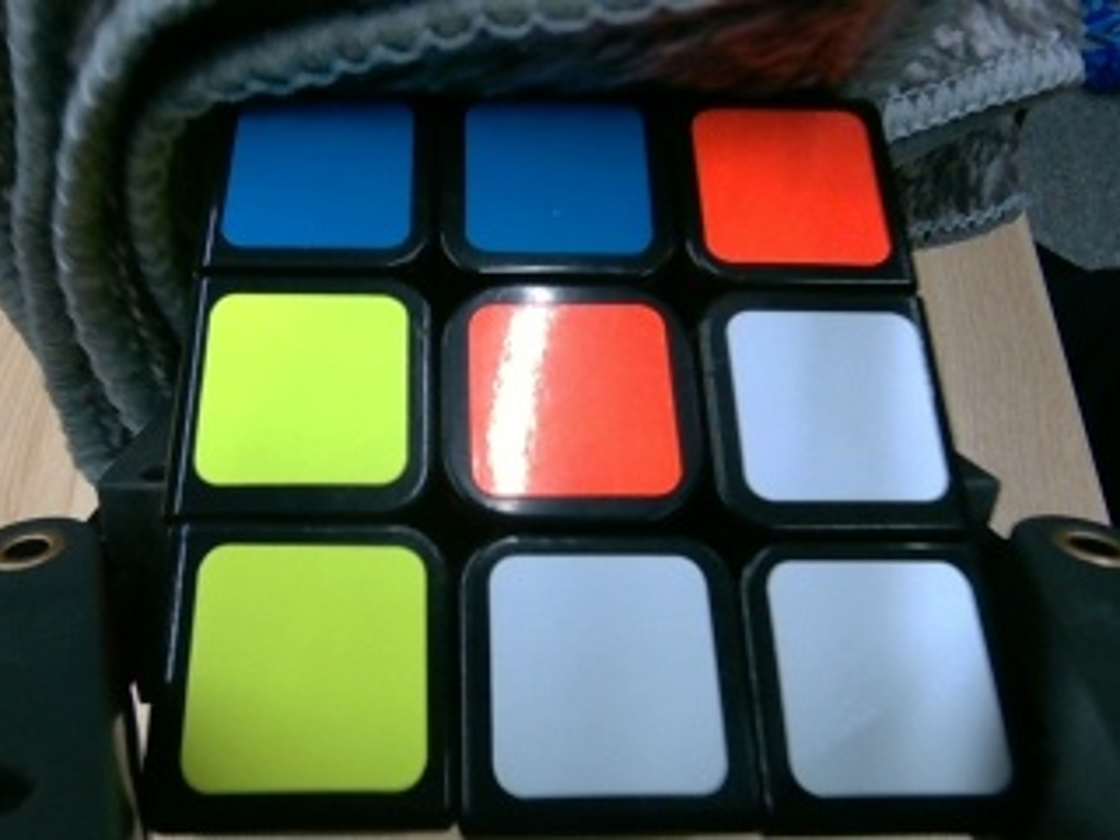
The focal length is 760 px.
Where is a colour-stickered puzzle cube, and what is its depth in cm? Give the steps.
Location: (572, 456)
Edges: (173, 465), (957, 465)
Size in pixels = 957 - 173 = 784 px
True size ≈ 7.2 cm
Distance = focal length × true size / size in pixels = 760 × 7.2 / 784 = 7.0 cm
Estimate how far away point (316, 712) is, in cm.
6.3
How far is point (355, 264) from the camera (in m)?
0.075
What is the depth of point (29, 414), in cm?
22.4
